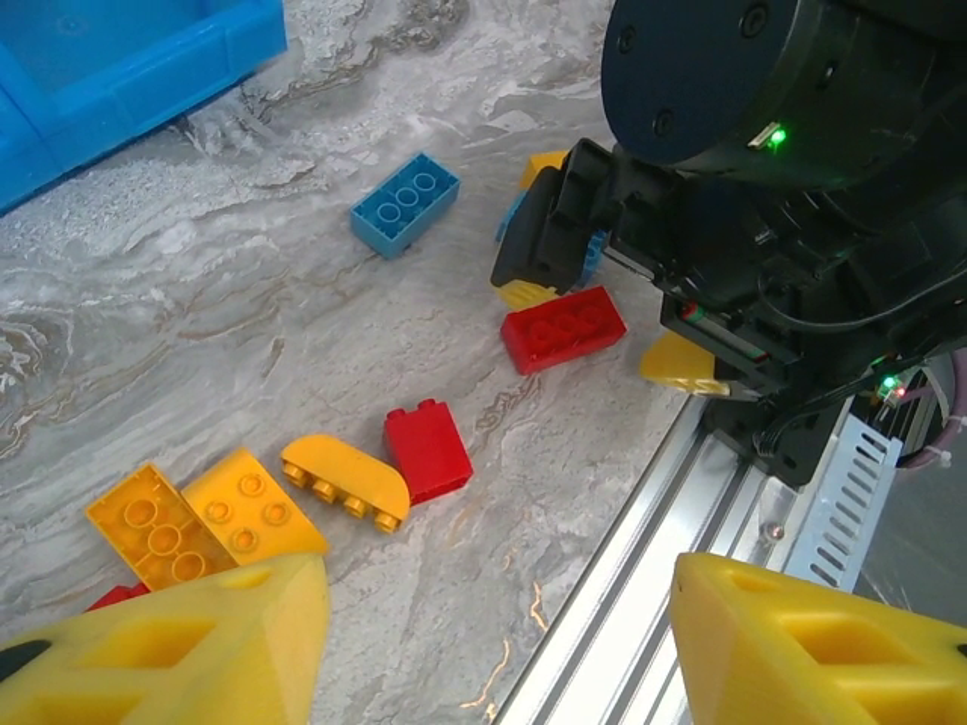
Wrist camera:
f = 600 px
Grasp planning: width of the blue brick near (414, 197)? Tell me briefly.
Measured across, the blue brick near (414, 197) comes to 37 mm.
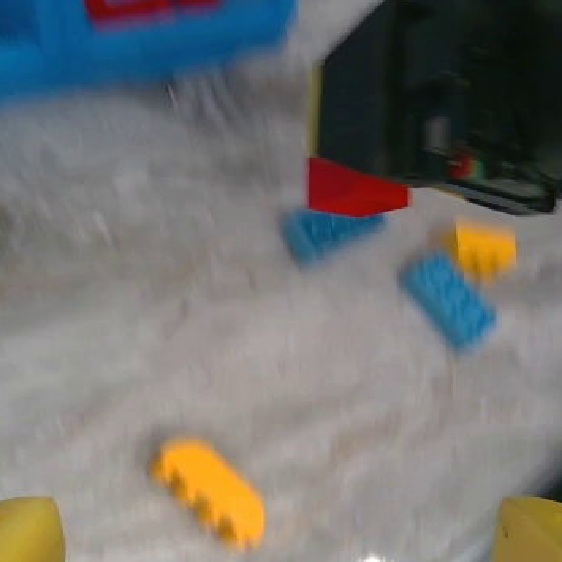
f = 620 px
Grasp planning: width of the light blue brick near (463, 317)? Tell me briefly.
Measured across, the light blue brick near (463, 317) comes to 34 mm.
